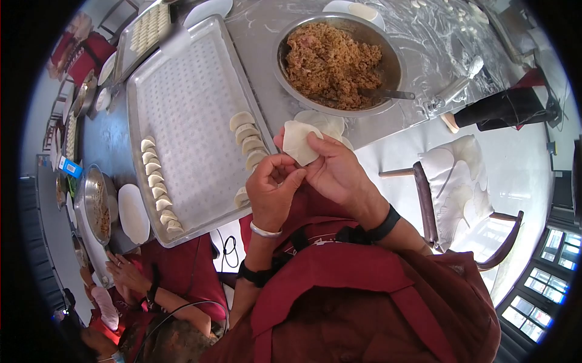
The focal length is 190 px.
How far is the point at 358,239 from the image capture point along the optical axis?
0.29 m

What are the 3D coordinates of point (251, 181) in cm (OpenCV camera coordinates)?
(-7.5, 0.0, 26.2)

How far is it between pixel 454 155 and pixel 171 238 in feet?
3.15

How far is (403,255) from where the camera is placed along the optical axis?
0.24 m

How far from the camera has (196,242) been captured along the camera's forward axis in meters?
0.55

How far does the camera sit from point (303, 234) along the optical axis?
14.55 inches

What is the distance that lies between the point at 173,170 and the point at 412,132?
47.67 inches

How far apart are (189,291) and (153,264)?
196mm

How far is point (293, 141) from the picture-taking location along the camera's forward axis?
26.8 cm

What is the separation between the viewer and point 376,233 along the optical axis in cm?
28.0

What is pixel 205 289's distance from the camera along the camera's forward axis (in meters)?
0.48

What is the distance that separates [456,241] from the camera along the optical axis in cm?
49.8

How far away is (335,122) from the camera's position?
0.39 m

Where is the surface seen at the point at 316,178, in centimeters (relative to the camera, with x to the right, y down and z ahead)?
(1.8, -0.4, 28.6)

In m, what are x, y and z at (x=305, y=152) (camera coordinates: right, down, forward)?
(0.002, -0.043, 0.279)

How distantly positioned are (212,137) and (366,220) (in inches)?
14.85

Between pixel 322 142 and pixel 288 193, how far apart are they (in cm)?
8.9

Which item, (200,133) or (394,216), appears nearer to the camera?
(394,216)

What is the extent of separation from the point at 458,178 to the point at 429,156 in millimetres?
148

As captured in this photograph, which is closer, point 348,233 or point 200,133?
point 348,233
